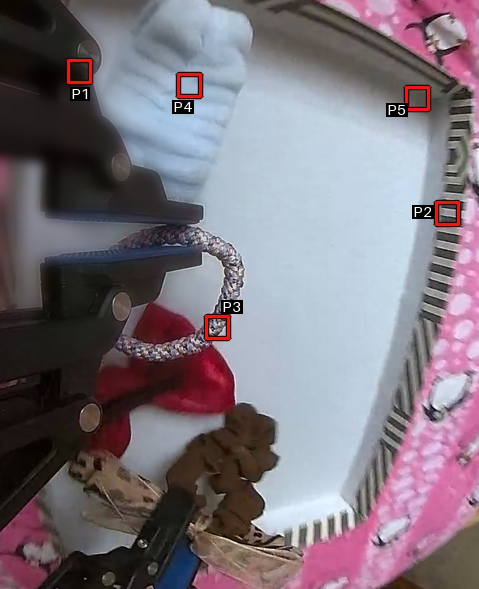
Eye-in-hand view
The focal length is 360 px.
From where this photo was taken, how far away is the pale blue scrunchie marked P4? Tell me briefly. About 10.9 cm from the camera.
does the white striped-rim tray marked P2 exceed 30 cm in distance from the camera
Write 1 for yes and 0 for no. 0
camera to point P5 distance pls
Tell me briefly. Roughly 18.0 cm from the viewpoint.
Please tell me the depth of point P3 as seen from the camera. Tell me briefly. About 14.3 cm from the camera.
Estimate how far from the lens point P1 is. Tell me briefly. It's about 6.0 cm away.
